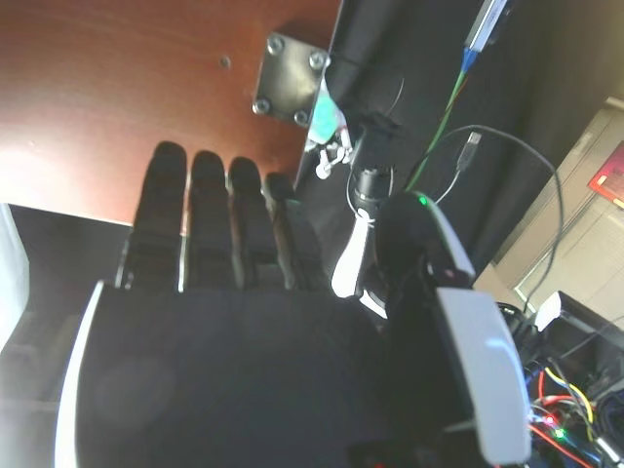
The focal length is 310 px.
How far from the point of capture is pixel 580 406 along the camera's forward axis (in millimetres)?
316

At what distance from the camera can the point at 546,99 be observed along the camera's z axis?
87.8 centimetres

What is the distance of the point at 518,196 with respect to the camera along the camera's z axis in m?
1.214

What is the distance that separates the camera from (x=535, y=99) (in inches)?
34.40

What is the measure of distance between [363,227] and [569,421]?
0.381 meters

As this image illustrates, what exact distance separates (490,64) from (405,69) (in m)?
0.232

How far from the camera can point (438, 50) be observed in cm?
78.2

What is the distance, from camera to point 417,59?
794 millimetres

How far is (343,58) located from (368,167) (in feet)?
1.574

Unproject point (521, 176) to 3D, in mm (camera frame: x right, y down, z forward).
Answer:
(783, -282, 1140)

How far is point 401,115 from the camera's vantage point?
89.1 centimetres

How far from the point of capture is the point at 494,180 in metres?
1.143

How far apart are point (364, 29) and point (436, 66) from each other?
0.723 ft

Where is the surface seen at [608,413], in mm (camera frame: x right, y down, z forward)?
(303, 166, 295)

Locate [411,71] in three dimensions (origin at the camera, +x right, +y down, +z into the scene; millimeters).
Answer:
(263, -482, 813)

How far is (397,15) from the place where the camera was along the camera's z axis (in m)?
0.725
